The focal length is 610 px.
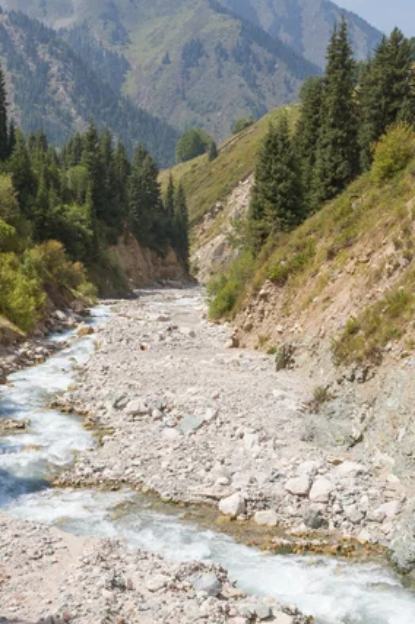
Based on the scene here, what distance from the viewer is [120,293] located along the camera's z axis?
253ft

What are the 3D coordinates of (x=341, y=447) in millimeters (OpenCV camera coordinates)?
(4339, 4425, 20262)

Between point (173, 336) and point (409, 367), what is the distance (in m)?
22.2

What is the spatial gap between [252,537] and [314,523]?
5.63ft

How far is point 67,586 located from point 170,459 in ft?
26.0

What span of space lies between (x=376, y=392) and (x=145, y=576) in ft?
37.0

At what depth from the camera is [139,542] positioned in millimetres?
15394

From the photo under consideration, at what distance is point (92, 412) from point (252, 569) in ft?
41.0

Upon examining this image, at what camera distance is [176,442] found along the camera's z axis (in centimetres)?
2127

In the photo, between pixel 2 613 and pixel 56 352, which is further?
pixel 56 352

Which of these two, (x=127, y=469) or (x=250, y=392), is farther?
(x=250, y=392)

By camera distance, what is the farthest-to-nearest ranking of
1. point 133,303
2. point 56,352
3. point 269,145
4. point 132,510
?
point 133,303 > point 269,145 > point 56,352 > point 132,510

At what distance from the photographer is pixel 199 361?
107ft

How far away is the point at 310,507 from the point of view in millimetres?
16654

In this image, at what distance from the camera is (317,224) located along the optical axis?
37.0 meters

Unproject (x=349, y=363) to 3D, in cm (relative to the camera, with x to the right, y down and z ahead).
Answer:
(548, 197, 2397)

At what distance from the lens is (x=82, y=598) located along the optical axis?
39.0 feet

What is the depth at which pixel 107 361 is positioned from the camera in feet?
110

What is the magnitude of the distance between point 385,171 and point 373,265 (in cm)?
708

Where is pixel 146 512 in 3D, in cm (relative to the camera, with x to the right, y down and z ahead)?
(-171, 562, 1722)

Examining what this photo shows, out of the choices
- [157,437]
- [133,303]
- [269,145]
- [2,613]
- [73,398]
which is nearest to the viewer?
[2,613]

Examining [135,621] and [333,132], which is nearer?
[135,621]

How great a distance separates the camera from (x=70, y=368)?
3280 centimetres
